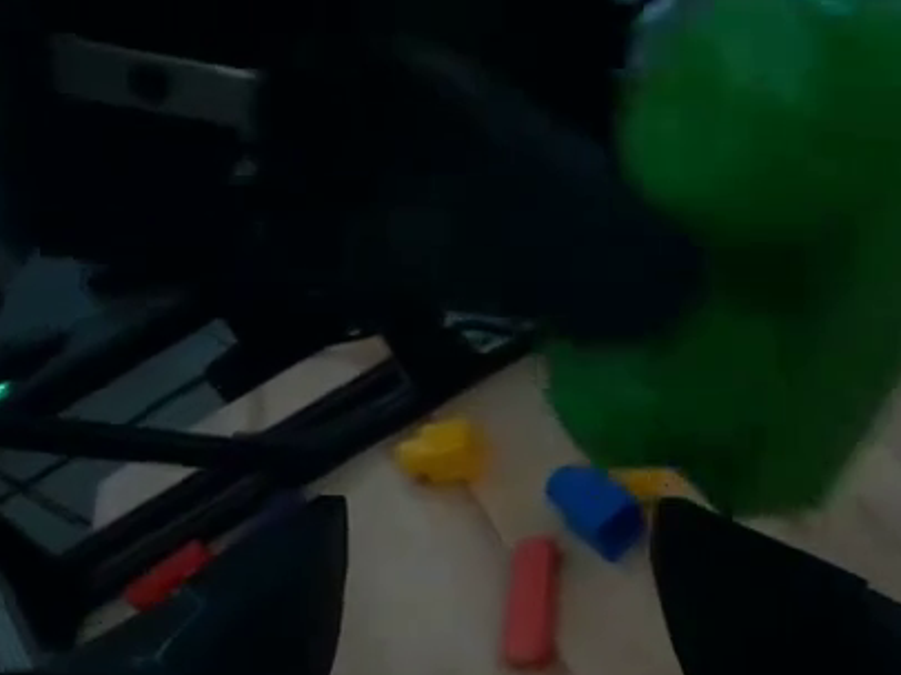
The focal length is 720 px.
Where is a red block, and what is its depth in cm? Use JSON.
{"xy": [531, 607], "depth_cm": 39.5}
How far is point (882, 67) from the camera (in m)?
0.07
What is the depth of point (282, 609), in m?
0.07
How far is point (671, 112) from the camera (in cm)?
7.4
